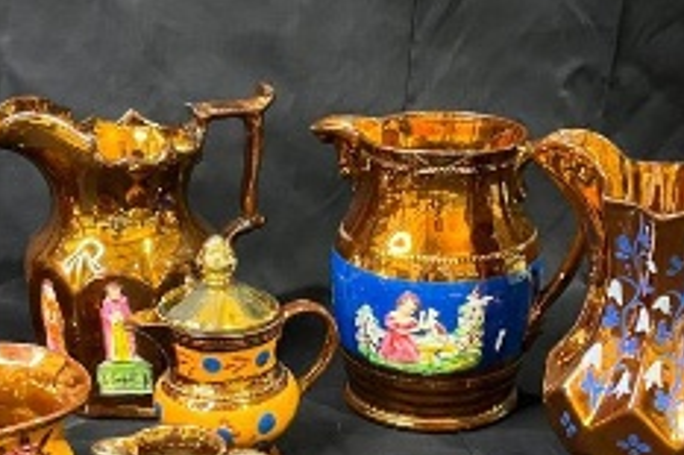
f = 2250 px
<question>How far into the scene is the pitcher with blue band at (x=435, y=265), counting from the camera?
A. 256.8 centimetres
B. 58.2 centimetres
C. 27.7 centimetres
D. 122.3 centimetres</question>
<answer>D</answer>
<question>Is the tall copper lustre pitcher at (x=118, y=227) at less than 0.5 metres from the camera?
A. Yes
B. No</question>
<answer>B</answer>
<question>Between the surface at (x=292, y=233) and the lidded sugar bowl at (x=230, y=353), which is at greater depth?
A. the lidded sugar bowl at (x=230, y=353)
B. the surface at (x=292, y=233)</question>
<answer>B</answer>
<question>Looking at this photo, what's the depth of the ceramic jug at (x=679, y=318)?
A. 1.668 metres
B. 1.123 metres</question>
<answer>B</answer>
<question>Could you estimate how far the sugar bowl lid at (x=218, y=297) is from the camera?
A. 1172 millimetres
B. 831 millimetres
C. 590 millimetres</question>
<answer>A</answer>
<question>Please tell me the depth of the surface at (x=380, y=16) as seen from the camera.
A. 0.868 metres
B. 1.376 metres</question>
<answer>B</answer>
